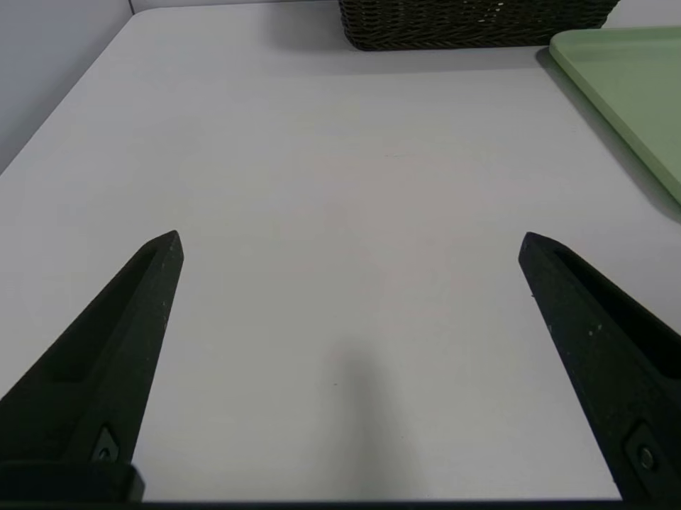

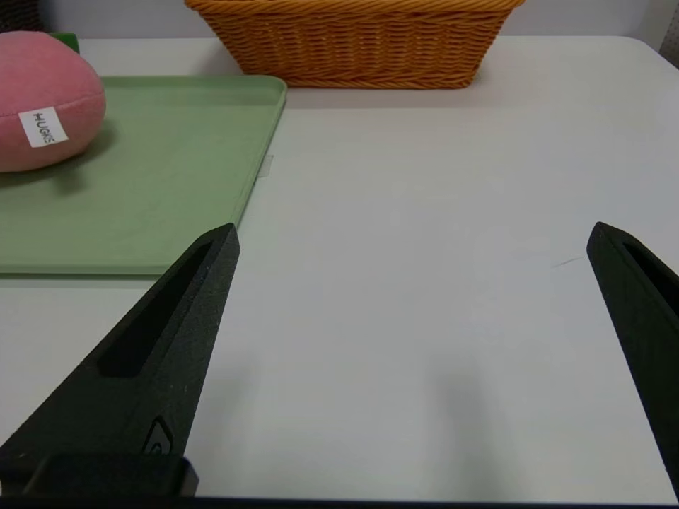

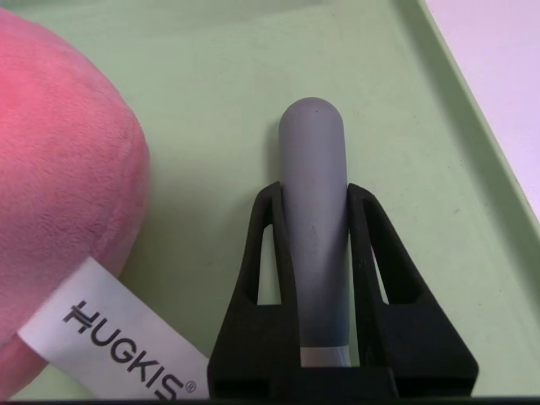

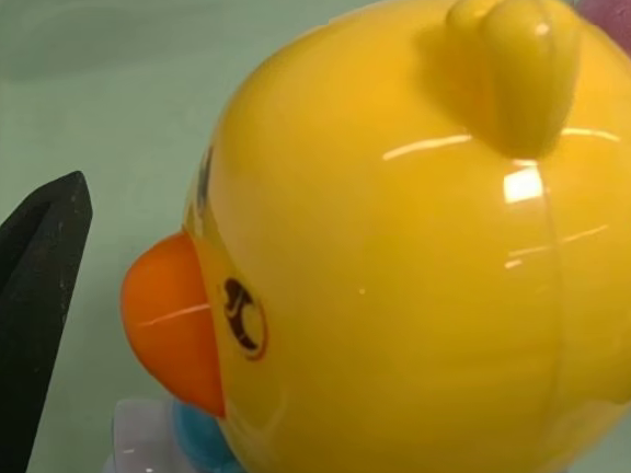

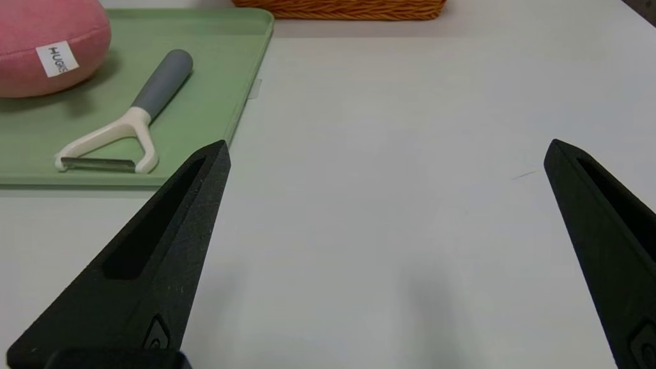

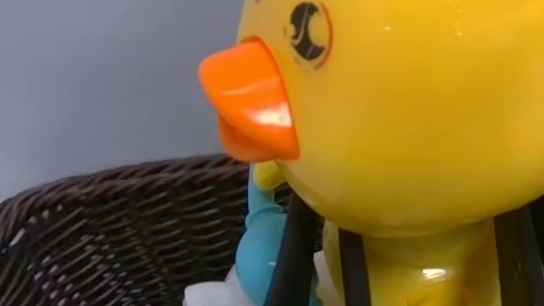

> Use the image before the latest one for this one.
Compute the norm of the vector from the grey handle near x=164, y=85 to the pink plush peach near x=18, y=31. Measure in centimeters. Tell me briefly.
9.8 cm or so.
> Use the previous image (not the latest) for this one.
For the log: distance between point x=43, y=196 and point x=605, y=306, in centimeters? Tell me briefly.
That's roughly 30.1 cm.
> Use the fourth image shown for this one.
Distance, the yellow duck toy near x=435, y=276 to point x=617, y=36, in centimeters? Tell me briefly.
9.7 cm
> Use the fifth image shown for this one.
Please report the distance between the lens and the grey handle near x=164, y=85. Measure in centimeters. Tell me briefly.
32.9 cm or so.
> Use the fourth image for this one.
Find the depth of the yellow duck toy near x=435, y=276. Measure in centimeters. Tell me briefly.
About 6.0 cm.
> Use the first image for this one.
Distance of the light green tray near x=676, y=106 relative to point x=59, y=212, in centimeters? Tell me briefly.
It's about 43.9 cm.
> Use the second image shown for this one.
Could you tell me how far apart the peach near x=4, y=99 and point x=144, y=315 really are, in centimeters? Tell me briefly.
It comes to 29.7 cm.
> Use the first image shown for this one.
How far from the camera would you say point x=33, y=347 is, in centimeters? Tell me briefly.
Depth: 20.6 cm.
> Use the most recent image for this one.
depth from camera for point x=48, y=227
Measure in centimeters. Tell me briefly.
Roughly 30.3 cm.
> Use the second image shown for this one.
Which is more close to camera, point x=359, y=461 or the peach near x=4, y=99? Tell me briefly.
Point x=359, y=461 is in front.
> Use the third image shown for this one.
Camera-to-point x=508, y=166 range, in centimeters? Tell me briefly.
It's about 14.1 cm away.
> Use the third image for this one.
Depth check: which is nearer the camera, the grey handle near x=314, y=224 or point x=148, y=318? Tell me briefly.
That would be point x=148, y=318.
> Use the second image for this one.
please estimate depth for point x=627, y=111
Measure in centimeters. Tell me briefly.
I'd say 39.1 cm.
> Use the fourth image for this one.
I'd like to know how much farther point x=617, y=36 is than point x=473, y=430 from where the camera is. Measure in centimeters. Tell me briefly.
7.0 cm, approximately.
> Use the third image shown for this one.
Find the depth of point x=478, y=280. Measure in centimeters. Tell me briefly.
12.7 cm or so.
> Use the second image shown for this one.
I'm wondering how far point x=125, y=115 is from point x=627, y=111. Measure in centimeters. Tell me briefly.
45.1 cm
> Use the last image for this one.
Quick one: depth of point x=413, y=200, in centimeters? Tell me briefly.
10.2 cm.
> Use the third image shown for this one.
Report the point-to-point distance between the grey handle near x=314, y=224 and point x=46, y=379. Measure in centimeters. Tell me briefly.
That's roughly 10.8 cm.
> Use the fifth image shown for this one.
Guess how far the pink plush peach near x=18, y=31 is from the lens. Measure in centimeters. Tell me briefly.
Roughly 29.5 cm from the viewpoint.
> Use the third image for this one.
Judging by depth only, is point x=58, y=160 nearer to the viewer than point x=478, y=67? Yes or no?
yes
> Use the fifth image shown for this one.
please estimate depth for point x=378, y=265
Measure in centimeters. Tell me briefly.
Roughly 22.0 cm.
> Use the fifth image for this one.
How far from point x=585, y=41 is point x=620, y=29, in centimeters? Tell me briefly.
My estimate is 5.4 cm.
